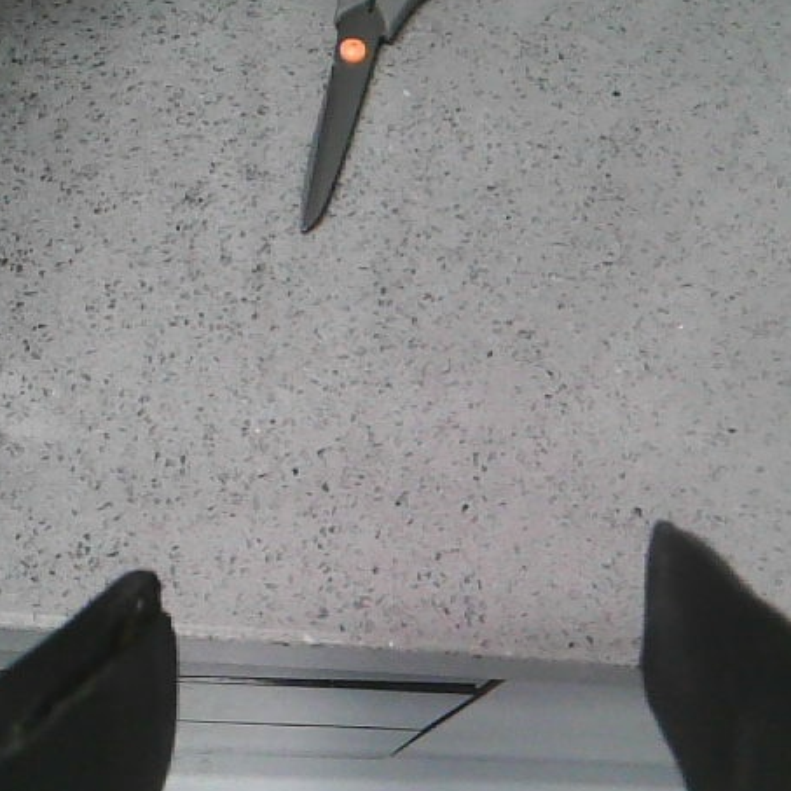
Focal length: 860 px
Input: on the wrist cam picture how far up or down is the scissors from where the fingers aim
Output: Up by 85 millimetres
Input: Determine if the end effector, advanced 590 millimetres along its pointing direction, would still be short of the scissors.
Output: No
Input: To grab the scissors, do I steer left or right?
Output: Left
